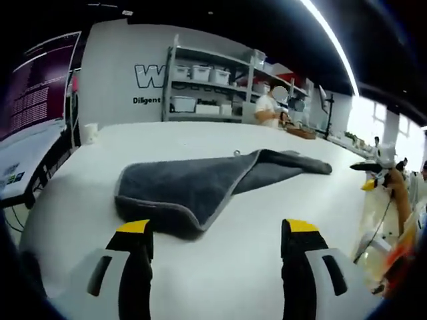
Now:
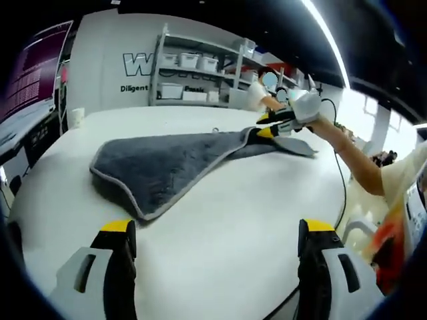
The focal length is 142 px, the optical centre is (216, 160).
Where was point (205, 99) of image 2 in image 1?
[218, 112]
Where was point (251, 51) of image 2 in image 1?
[262, 62]
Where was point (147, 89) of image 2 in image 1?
[159, 101]
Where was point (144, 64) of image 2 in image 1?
[156, 76]
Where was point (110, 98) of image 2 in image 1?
[123, 110]
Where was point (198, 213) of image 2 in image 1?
[232, 246]
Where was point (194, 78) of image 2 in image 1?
[206, 90]
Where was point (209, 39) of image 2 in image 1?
[220, 51]
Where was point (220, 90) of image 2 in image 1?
[233, 103]
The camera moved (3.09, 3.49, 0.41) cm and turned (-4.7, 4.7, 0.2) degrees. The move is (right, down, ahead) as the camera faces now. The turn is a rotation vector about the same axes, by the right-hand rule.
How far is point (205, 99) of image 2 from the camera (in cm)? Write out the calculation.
In image 1: (218, 112)
Lens distortion: too large to triangulate
Depth by eye ≈ 259.2 cm
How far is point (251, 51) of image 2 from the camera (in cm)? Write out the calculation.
In image 1: (262, 62)
Lens distortion: too large to triangulate
Depth by eye ≈ 231.5 cm
